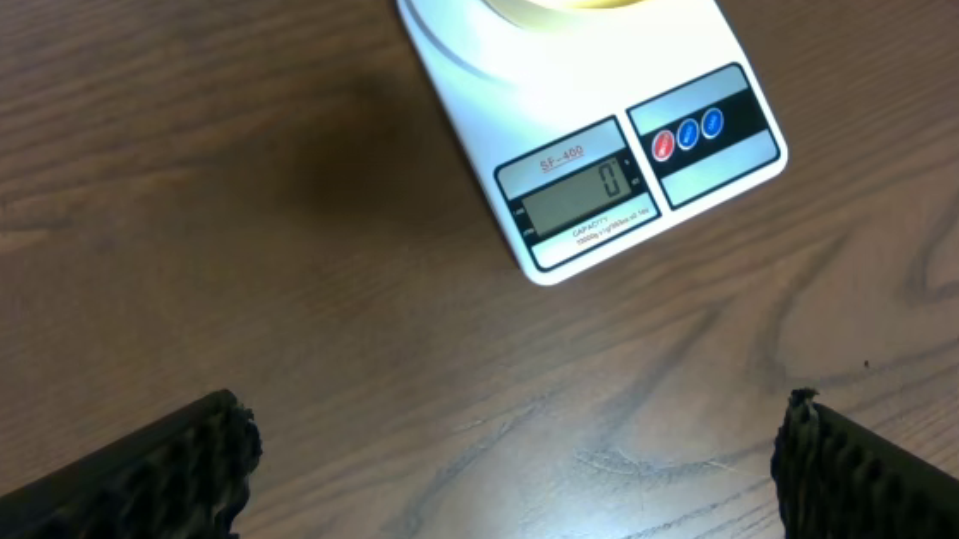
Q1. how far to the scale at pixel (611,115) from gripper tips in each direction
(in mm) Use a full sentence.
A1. The move that takes the tool tip to the scale at pixel (611,115), in its own frame, is 44 millimeters right, 4 millimeters up and 202 millimeters forward.

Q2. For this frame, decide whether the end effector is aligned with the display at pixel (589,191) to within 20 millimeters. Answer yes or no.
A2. No.

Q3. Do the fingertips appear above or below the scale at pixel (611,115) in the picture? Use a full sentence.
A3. The fingertips appear below the scale at pixel (611,115) in the picture.

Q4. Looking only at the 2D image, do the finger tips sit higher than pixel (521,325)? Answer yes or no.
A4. No.

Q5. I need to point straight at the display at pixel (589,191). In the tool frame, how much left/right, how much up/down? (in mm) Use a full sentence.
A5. The in-plane displacement from the gripper axis to the display at pixel (589,191) amounts to 33 millimeters right and 28 millimeters down.

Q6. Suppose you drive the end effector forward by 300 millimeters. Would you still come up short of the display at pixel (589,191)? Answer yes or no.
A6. No.

